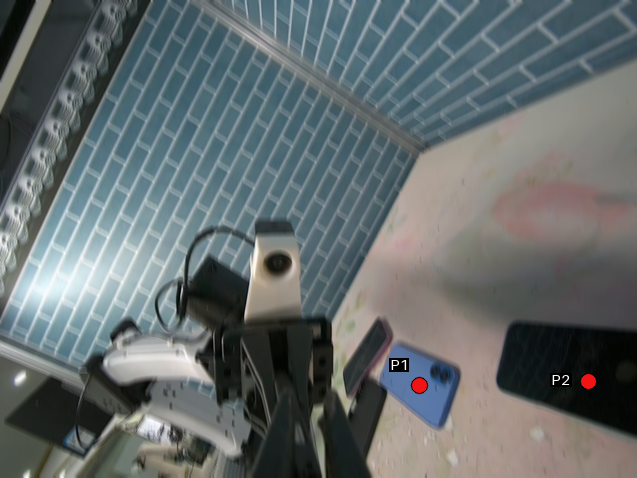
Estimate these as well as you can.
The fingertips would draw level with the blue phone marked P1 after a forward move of 19.3 cm.
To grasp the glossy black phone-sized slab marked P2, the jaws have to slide right.
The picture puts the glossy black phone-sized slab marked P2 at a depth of 21.7 cm.
